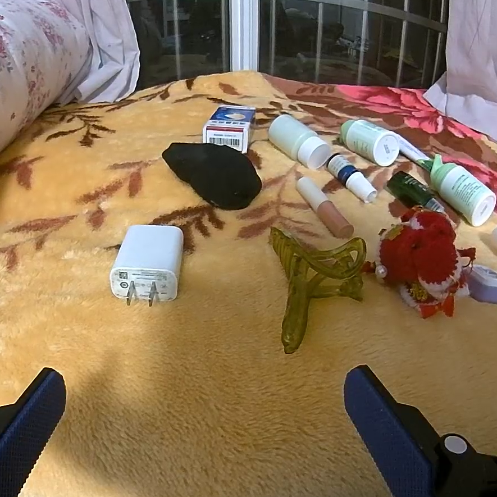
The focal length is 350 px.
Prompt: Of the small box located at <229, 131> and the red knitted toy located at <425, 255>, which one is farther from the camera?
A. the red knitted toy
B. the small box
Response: B

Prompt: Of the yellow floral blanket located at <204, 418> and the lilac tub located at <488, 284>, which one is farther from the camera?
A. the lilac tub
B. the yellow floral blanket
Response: A

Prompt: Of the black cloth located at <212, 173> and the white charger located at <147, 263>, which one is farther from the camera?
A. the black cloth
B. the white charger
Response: A

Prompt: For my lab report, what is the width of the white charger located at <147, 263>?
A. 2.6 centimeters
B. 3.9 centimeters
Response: B

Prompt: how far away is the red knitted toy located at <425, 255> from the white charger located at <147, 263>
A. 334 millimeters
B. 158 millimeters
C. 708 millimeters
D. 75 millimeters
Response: B

